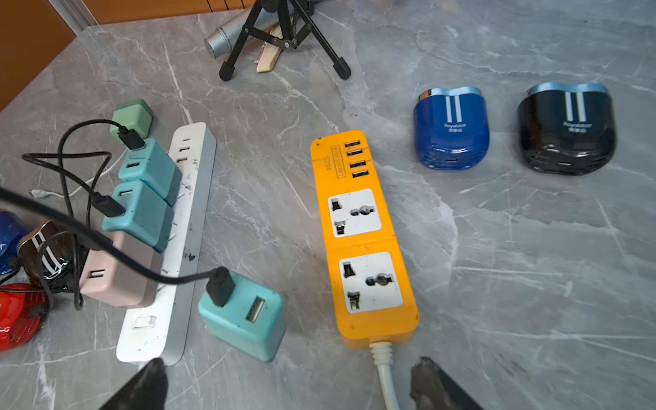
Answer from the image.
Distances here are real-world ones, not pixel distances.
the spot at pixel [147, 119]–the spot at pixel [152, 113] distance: 1.7 cm
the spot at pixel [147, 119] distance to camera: 34.4 cm
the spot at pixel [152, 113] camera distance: 35.6 cm
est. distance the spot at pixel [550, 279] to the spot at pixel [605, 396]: 6.1 cm
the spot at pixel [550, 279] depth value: 20.8 cm
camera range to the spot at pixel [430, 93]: 26.8 cm
